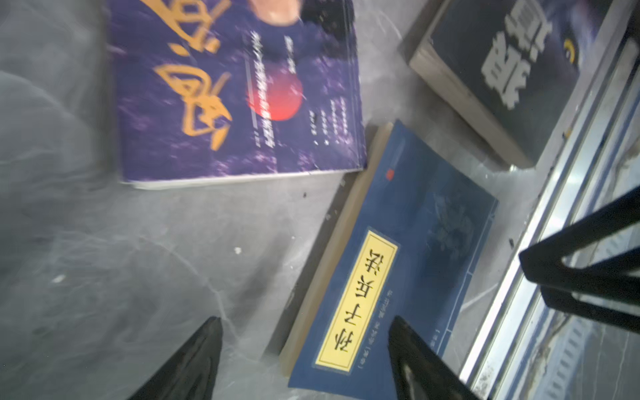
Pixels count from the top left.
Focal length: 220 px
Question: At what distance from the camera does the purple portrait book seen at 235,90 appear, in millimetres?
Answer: 133

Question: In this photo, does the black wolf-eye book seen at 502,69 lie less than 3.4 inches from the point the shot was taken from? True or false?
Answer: False.

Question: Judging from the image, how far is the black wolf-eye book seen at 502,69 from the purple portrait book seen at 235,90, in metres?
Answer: 0.213

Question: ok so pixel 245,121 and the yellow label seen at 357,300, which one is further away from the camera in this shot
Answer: yellow label seen at 357,300

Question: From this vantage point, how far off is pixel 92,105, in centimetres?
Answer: 13.7

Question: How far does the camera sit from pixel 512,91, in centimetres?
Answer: 18.7

